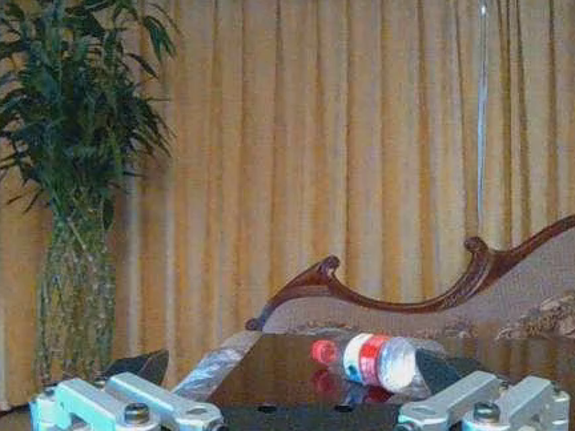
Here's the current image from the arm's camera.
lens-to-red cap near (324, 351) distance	0.7 metres
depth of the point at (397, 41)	2.6 metres
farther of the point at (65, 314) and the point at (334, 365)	the point at (65, 314)
